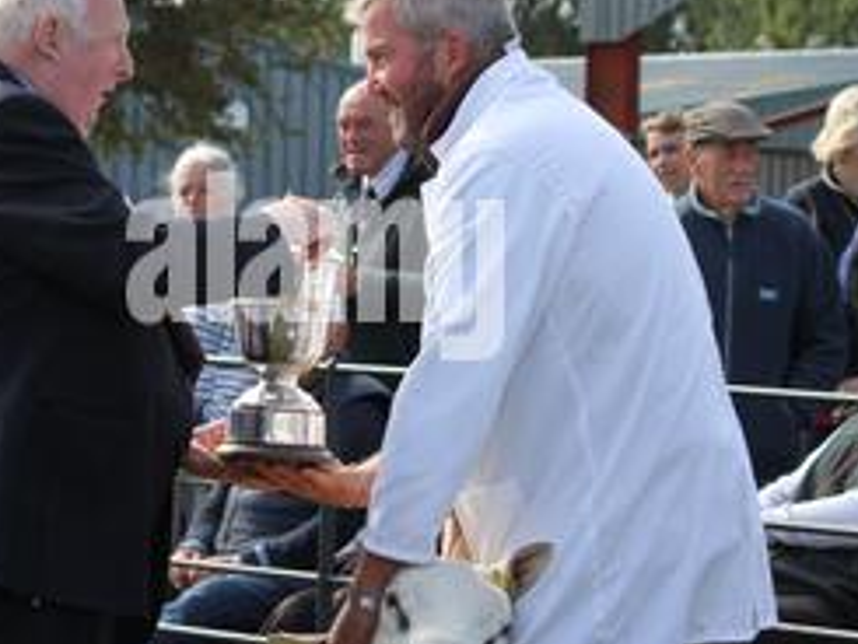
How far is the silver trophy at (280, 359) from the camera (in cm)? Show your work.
Edges: (305, 266), (313, 464)
Real size ≈ 34.1 cm
Size in pixels = √((313 - 305)² + (464 - 266)²) = 198 px
Focal length ≈ 3050 px
Distance = focal length · real size / size in pixels = 3050 · 34.1 / 198 = 525.3 cm
